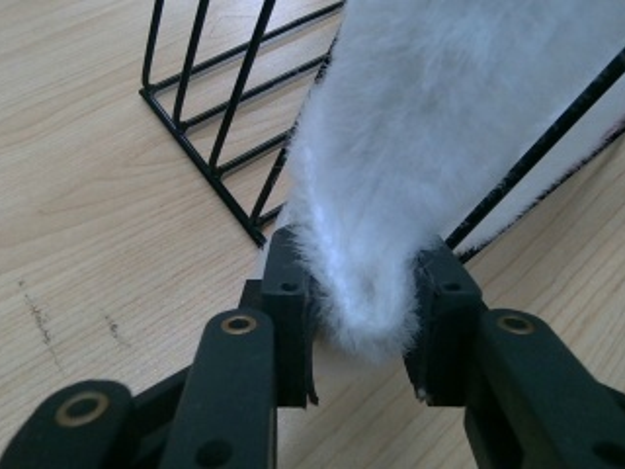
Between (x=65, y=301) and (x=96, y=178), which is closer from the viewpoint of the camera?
(x=65, y=301)

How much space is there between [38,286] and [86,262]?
19mm

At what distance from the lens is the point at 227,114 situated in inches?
6.57

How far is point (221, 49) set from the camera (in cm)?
22.6

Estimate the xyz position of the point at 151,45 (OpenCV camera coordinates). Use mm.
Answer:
(-74, -87, 194)

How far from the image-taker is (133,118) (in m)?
0.202

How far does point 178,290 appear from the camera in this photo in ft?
0.538

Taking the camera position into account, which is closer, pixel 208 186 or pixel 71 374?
pixel 71 374

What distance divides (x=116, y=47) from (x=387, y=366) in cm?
20.9

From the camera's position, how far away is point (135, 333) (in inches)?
6.12

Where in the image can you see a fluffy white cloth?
(442, 118)

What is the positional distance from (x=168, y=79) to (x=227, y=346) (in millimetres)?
181

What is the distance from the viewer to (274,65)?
22.4cm

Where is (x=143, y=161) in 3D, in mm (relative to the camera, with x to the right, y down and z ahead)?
(-77, -33, 191)

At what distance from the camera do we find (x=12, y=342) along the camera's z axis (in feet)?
0.495

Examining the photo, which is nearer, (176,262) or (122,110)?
(176,262)

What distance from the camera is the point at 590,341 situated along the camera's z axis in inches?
6.46

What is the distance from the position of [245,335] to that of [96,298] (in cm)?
11.5
